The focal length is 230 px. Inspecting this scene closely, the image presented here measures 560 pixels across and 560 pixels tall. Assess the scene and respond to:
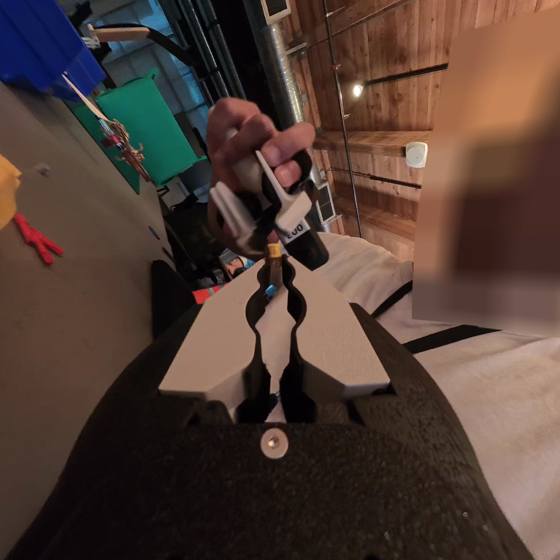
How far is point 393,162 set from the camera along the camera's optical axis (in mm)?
3283

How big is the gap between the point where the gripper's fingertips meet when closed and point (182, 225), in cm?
129.1

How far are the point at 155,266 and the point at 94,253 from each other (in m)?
0.122

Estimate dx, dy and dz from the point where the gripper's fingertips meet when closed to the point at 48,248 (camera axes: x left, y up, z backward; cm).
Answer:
(17.2, 0.9, -2.1)

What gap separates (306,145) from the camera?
0.197m

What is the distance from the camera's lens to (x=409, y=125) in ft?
9.175

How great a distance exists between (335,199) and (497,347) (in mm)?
4989

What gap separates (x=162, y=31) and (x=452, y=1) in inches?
224.95

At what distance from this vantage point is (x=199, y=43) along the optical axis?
474.4 centimetres

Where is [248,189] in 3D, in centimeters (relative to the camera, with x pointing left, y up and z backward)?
(3.1, 8.7, -22.6)

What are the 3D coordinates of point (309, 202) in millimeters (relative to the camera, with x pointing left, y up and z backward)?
(-24, 63, -192)

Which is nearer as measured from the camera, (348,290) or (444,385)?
(444,385)

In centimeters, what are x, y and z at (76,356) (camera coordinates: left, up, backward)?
(12.1, -4.6, -14.0)

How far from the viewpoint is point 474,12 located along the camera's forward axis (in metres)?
1.840

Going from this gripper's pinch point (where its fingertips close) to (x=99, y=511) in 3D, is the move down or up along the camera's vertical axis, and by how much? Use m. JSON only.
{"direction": "down", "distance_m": 0.055}

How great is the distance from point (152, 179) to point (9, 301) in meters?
1.304

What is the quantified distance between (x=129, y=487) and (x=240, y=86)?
598.4 centimetres

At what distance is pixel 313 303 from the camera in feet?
0.313

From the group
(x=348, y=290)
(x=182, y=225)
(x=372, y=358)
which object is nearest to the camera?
(x=372, y=358)

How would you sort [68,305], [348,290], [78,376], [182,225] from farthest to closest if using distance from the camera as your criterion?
[182,225] → [348,290] → [68,305] → [78,376]

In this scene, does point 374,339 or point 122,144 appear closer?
point 374,339

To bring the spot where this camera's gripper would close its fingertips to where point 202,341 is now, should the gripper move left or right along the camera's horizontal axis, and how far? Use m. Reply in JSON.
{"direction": "left", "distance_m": 0.026}

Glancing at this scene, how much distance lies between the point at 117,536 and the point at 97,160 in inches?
23.36

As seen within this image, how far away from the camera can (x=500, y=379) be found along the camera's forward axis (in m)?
0.239

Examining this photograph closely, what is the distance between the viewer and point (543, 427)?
0.208 meters

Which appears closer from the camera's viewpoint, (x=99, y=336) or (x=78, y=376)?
(x=78, y=376)

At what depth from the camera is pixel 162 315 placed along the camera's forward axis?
0.262m
